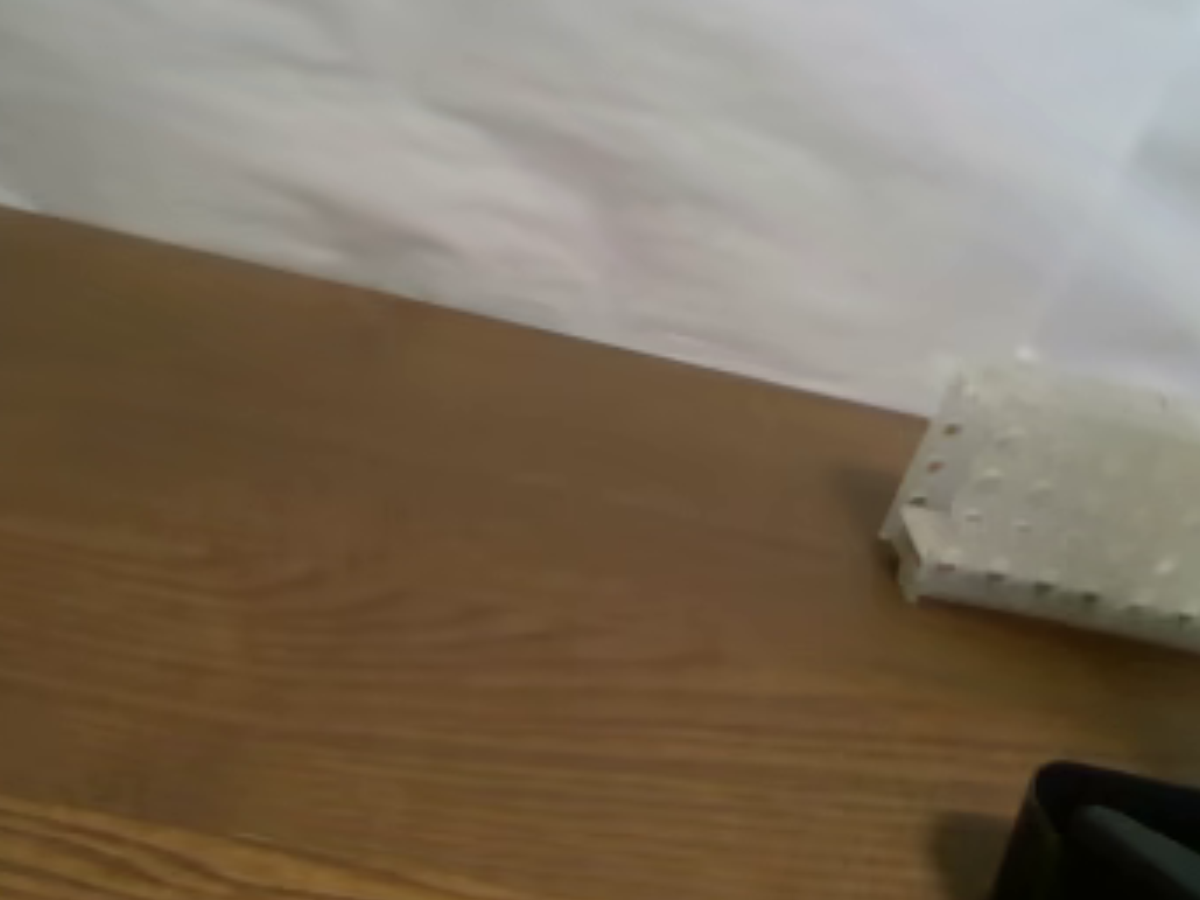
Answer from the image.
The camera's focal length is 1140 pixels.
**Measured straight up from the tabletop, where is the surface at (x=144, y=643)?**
0.000 m

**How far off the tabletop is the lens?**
0.256 m

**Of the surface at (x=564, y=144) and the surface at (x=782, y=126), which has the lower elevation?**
The surface at (x=564, y=144)

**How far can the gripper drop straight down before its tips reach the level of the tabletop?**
0.178 m

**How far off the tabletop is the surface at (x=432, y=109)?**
0.107 m

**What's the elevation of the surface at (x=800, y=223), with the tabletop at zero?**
0.093 m

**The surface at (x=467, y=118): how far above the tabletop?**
0.107 m

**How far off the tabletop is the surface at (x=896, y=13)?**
0.203 m

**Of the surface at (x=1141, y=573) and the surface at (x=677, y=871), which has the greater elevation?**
The surface at (x=1141, y=573)

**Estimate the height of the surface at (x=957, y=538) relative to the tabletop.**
0.029 m

